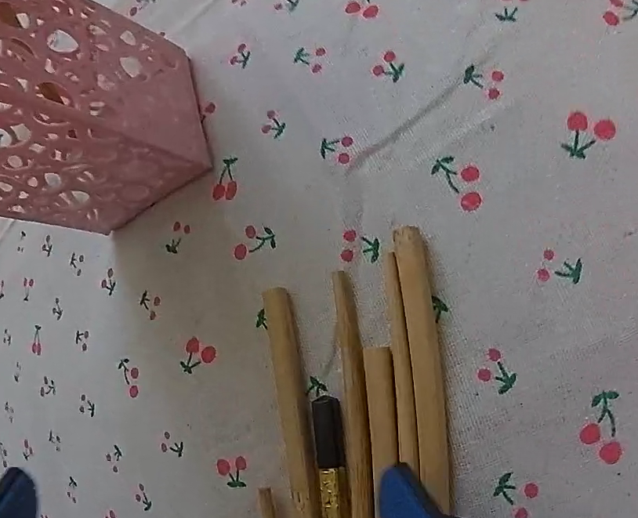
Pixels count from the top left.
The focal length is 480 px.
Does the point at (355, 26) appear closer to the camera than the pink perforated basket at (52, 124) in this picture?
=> No.
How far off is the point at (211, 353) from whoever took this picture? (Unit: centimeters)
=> 16.9 centimeters.
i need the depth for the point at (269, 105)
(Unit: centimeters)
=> 17.3 centimeters.
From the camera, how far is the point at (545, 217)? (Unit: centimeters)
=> 12.1 centimeters.
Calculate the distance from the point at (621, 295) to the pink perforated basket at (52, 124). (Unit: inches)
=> 6.4 inches.
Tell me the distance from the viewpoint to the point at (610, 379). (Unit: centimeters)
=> 10.5 centimeters.
